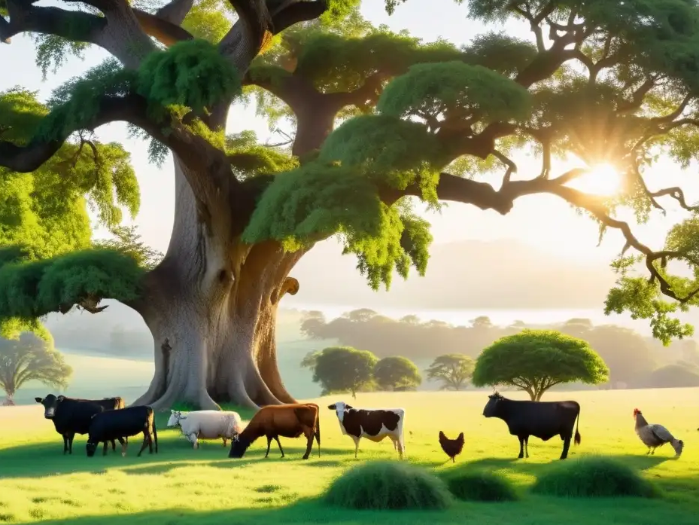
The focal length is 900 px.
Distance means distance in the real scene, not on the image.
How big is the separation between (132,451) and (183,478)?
5.13 meters

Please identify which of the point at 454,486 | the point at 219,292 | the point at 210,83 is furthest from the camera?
the point at 219,292

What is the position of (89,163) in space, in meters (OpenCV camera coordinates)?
(-8.15, -3.10, 28.03)

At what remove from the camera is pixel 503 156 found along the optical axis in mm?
24546

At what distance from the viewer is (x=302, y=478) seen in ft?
45.3

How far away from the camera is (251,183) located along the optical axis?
26.2m

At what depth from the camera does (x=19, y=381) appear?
63.9 m

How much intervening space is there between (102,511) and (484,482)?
4901mm

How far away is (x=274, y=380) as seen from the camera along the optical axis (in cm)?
2916

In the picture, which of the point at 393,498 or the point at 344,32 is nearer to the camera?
the point at 393,498

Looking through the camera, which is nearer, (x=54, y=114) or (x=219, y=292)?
(x=54, y=114)

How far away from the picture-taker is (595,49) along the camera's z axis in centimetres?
2367

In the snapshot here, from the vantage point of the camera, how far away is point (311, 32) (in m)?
29.6

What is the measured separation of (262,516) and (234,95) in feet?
45.5

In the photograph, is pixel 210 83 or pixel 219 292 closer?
pixel 210 83

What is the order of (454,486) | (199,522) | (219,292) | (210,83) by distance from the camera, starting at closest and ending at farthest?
(199,522) → (454,486) → (210,83) → (219,292)

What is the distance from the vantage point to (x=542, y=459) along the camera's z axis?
1716 cm

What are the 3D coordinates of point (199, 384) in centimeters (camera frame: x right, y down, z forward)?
(-419, 340, 2490)

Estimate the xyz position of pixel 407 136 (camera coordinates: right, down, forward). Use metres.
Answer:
(1.24, -2.70, 19.25)

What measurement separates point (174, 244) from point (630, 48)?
14.2 m

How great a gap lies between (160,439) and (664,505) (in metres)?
11.6

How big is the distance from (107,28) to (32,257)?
7.37 metres

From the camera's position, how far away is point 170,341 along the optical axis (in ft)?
85.8
